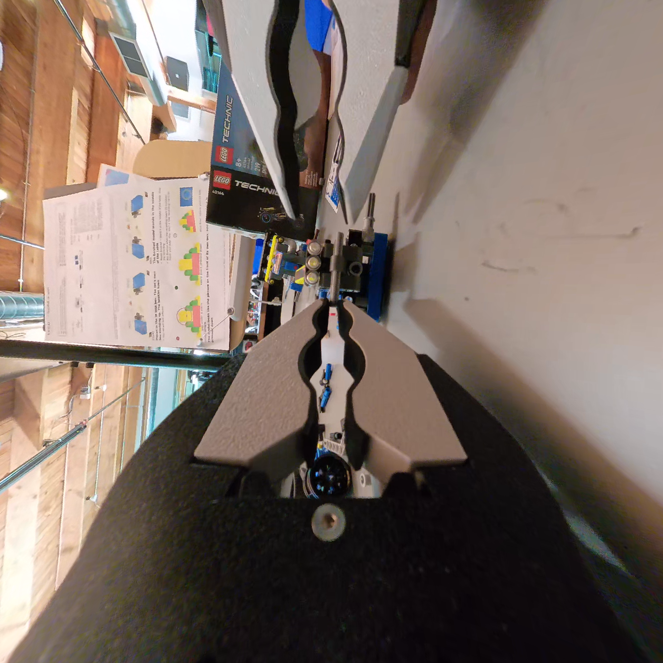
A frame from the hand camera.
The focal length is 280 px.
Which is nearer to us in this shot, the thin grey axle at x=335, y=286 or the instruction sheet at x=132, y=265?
the thin grey axle
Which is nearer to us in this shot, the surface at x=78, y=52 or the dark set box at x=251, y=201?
the dark set box at x=251, y=201
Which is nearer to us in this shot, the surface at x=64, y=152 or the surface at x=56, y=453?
the surface at x=64, y=152
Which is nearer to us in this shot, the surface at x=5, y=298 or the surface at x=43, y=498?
the surface at x=5, y=298
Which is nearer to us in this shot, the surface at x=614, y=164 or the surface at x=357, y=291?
the surface at x=614, y=164
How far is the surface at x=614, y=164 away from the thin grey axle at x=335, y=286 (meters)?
around 0.10 metres
